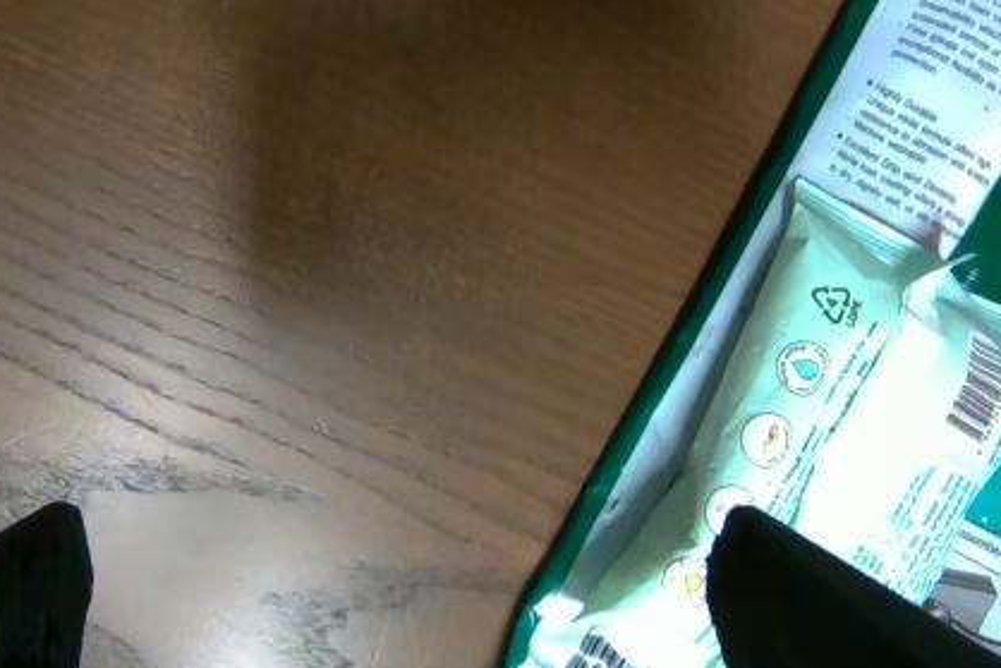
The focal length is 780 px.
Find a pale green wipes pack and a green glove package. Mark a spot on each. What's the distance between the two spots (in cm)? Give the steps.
Pale green wipes pack: at (892, 377), depth ~ 18.4 cm
Green glove package: at (966, 144), depth ~ 19.7 cm
Offset across the image ~ 6.4 cm
Depth offset = 19.7 - 18.4 = 1.3 cm
Total distance = sqrt(offset across the image**2 + depth offset**2) = sqrt(6.4**2 + 1.3**2) = 6.5 cm
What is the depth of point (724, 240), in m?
0.208
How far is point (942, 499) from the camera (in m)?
0.187
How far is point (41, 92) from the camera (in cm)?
18.5
